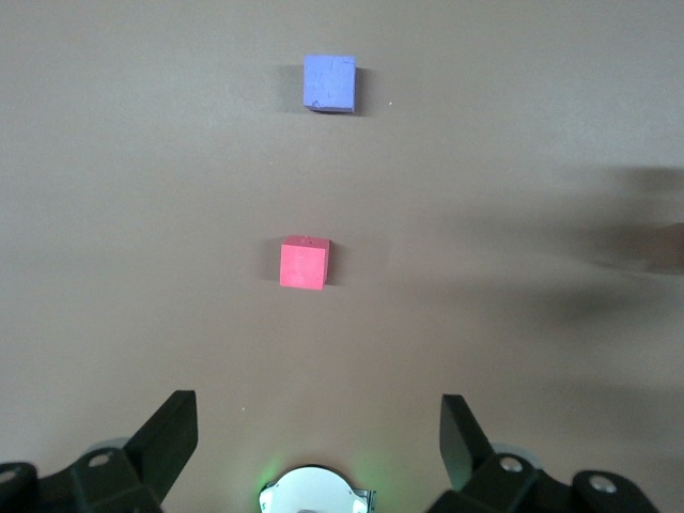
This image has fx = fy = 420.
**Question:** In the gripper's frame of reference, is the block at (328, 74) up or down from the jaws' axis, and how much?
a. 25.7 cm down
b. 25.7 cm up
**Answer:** b

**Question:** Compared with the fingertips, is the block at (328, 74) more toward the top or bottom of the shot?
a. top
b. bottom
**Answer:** a

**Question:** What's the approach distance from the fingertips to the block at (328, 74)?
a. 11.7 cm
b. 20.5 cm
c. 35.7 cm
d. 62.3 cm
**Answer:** c

